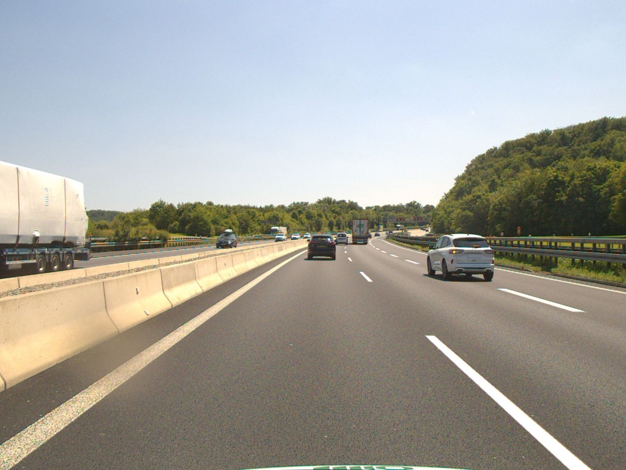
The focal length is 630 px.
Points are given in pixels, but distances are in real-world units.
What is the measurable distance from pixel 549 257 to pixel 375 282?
1557 cm

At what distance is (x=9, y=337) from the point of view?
6.65 meters

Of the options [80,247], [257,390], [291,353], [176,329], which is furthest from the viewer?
[80,247]

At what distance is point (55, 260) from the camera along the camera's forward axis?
27246 mm

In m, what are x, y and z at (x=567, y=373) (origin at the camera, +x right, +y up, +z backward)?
(2.91, -1.51, -7.17)

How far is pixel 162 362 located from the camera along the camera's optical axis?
24.9 feet

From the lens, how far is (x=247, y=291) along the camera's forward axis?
1737cm

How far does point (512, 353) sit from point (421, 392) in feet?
8.13

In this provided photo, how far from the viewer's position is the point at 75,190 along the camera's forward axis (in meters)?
28.8

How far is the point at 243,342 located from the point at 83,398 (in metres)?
3.37

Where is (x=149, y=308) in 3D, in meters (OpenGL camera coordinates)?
(-2.99, -1.28, -11.68)

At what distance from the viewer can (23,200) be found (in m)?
23.8

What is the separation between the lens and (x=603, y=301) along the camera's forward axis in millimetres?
15496

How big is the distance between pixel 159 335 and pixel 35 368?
9.27ft

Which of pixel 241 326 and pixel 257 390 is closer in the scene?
pixel 257 390

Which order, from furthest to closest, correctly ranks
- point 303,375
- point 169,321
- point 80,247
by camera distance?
point 80,247
point 169,321
point 303,375

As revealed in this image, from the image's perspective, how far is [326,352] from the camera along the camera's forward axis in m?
8.32

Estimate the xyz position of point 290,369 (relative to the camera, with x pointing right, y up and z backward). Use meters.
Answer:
(-0.25, -1.45, -7.19)

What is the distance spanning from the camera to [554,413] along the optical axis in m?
5.45

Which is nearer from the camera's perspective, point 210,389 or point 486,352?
point 210,389

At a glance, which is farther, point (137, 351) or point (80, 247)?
point (80, 247)

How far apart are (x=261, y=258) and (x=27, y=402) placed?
2769 centimetres

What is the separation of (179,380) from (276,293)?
10.0 metres
